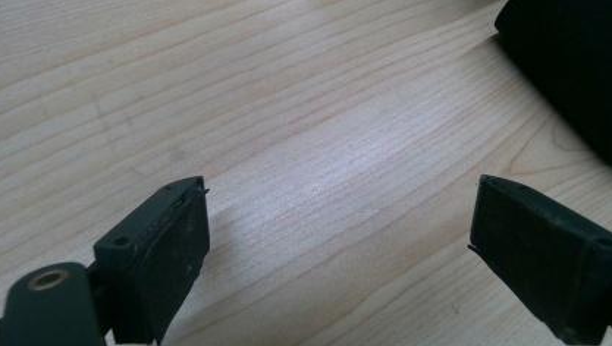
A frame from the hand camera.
**Question:** camera to the spot at pixel <329, 164> distance pls
**Answer:** 12.7 cm

**Question:** what is distance of the spot at pixel <187, 162> to the camera
**Answer:** 12.3 cm

**Question:** distance camera the spot at pixel <446, 223>
**Answer:** 12.3 cm

**Question:** Range to the spot at pixel <465, 74>?
**Answer:** 14.8 cm

**Question:** Along the viewing direction, how far away is the spot at pixel <69, 288>?
**Answer:** 5.6 cm

